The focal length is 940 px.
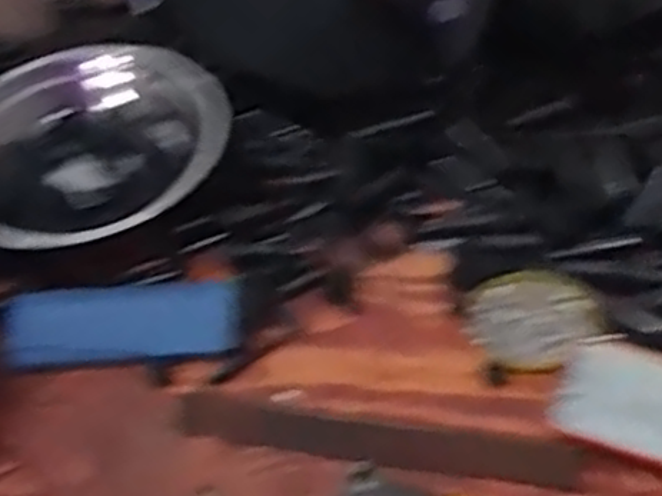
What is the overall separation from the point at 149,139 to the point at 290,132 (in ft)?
0.415

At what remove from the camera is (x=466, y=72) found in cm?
85.9

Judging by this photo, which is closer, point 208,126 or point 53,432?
point 53,432

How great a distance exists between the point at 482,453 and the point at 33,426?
306 millimetres

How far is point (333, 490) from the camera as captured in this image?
0.592m

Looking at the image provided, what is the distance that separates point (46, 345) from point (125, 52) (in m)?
0.276

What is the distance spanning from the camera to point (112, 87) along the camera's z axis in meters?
0.838

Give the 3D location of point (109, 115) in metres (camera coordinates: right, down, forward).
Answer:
(-0.196, -0.118, 0.837)

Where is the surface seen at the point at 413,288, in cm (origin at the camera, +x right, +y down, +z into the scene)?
(6.3, 3.0, 71.0)

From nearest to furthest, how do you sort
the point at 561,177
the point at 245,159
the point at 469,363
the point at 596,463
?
the point at 596,463, the point at 469,363, the point at 561,177, the point at 245,159

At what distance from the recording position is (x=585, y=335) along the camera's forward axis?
2.147ft

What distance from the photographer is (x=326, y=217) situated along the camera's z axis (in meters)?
0.774

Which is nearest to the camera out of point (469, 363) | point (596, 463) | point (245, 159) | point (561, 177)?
point (596, 463)

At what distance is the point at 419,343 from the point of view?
671mm

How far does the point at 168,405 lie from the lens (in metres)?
0.655

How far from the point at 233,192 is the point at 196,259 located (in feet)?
0.263

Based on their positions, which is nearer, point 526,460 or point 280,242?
point 526,460

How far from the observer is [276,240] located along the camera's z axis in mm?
746

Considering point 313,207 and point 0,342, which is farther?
point 313,207

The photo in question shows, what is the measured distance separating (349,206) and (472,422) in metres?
0.229

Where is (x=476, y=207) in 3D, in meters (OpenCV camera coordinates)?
(0.117, -0.032, 0.754)

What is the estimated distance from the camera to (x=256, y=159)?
0.822 metres

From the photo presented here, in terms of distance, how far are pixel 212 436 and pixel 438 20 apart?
0.446 m
